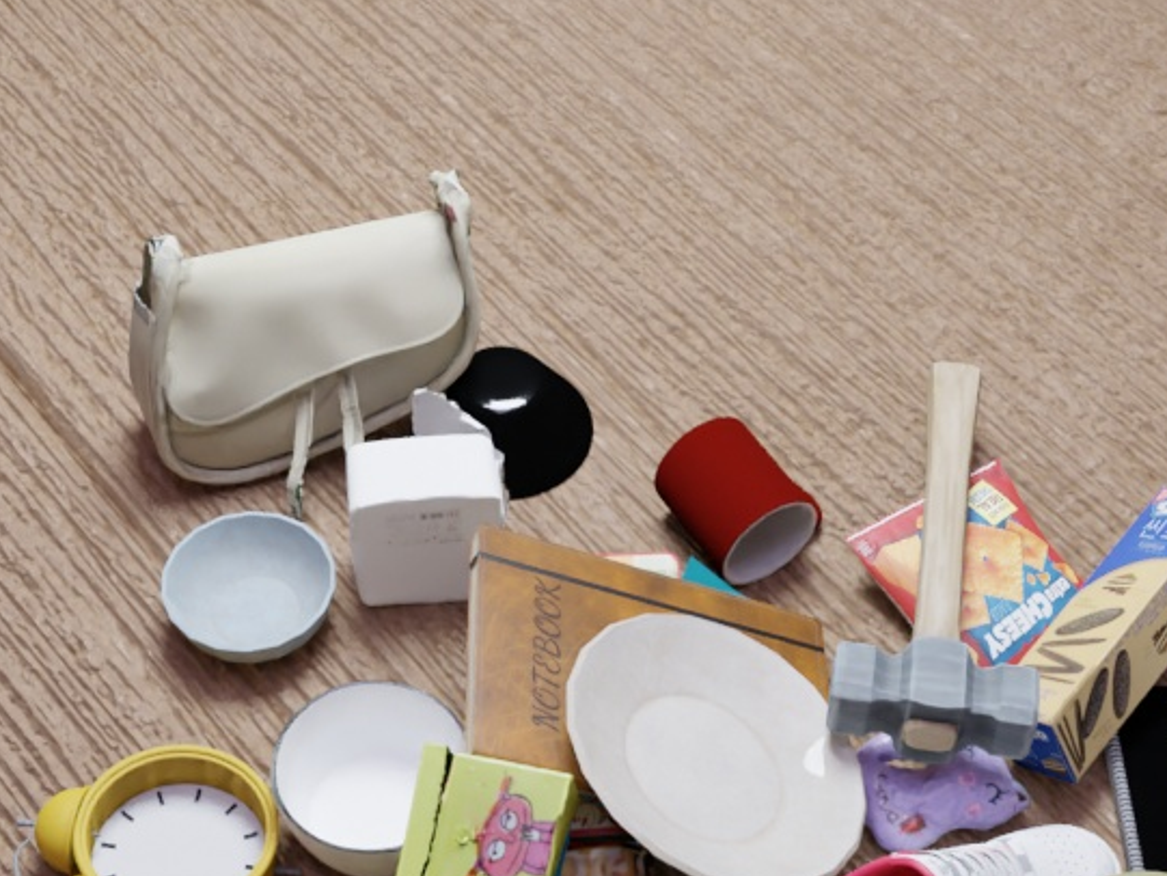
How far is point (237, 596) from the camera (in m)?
1.216
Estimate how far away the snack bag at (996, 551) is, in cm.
127.0
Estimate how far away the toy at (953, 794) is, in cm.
118.9
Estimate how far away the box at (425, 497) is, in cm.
125.4
